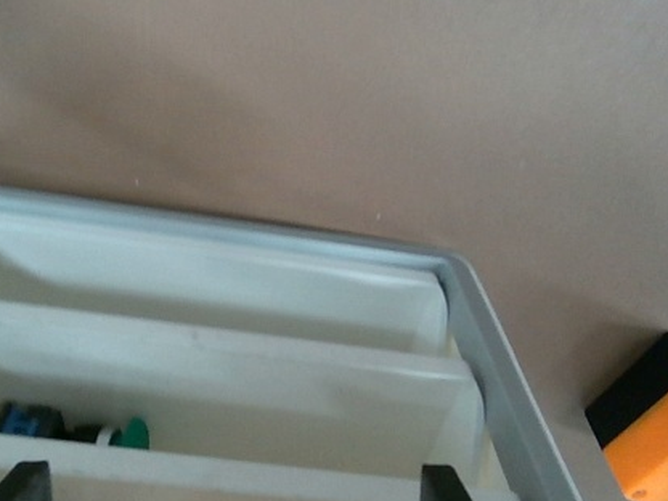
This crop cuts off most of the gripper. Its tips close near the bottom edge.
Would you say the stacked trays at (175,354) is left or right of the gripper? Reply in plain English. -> Should be left.
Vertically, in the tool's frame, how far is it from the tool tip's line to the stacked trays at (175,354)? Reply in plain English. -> Move 1.7 centimeters up.
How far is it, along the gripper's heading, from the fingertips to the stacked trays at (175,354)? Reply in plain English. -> Something like 9.5 centimeters.
